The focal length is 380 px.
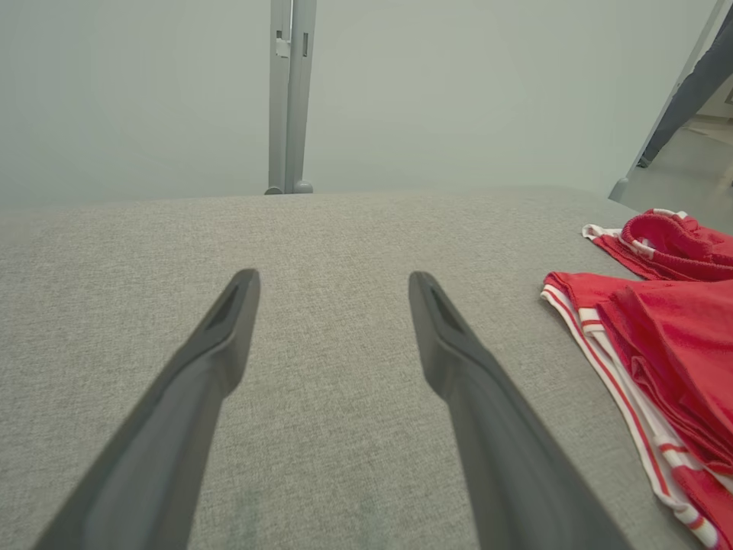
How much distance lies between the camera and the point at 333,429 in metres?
0.179

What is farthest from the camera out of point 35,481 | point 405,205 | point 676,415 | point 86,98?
point 86,98

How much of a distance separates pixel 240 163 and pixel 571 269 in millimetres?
547

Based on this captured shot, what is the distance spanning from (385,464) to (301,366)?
0.064 metres

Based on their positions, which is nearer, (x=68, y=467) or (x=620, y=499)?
(x=68, y=467)

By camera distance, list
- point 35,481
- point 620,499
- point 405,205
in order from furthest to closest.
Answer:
point 405,205 > point 620,499 > point 35,481

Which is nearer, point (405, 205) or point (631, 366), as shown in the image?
point (631, 366)

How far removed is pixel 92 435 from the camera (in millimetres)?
151

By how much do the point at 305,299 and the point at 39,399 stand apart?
0.151m

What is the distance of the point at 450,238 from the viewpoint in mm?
355

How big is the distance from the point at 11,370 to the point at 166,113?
1.684 ft

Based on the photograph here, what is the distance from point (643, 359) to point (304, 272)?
0.225m

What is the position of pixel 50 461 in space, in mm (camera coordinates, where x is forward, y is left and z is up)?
(139, 131, -78)

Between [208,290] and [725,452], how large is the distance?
0.985 feet

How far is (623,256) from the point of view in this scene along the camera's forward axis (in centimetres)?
38.5

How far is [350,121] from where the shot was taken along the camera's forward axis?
70.2 cm

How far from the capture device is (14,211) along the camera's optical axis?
0.288 meters

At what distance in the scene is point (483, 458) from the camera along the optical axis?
0.067 m

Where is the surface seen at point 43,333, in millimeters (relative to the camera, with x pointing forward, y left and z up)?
(185, 178, -33)

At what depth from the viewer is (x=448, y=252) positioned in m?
0.331

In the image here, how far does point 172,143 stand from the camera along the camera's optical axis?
58.1cm

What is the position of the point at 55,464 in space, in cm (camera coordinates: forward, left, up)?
(13.8, 12.9, -7.9)

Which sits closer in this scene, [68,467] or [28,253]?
[68,467]
